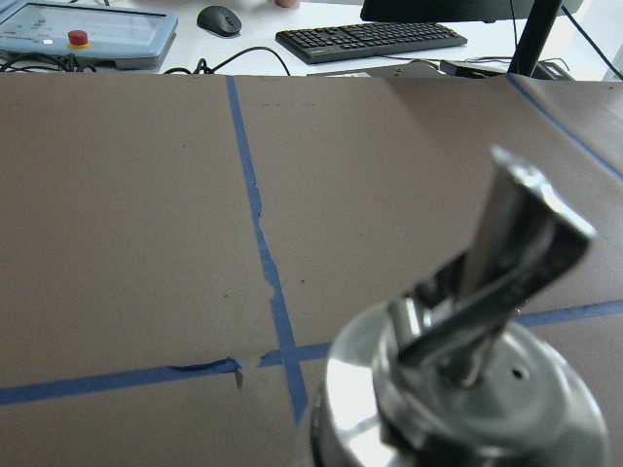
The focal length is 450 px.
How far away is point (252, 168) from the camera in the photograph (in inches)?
16.47

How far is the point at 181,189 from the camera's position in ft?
1.258

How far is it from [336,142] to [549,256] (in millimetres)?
375

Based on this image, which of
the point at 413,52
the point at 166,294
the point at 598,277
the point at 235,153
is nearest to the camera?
the point at 166,294

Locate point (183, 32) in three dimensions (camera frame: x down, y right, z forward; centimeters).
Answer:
(-40.5, -26.2, 91.2)

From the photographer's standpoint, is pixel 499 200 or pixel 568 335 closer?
pixel 499 200

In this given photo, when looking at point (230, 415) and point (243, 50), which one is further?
point (243, 50)

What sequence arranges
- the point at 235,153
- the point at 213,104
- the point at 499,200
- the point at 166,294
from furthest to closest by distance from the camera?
1. the point at 213,104
2. the point at 235,153
3. the point at 166,294
4. the point at 499,200

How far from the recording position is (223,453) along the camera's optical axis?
229mm

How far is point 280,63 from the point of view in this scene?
85.2 centimetres

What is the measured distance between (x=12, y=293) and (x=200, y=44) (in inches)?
28.40

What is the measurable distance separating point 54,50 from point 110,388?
672 mm

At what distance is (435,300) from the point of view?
14.1 cm

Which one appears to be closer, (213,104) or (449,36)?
(213,104)

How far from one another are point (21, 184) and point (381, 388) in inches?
13.83

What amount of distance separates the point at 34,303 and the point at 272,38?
2.663ft

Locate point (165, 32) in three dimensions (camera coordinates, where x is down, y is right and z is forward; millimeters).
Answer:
(-365, -268, 822)

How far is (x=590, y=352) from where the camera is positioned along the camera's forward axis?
12.03 inches

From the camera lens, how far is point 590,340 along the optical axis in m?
0.314

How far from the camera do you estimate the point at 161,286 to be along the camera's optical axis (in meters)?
0.304

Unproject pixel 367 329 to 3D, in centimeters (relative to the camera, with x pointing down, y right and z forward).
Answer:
(3.4, 1.9, 15.6)

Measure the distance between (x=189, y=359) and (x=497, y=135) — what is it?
433 millimetres

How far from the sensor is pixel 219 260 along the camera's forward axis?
12.90 inches
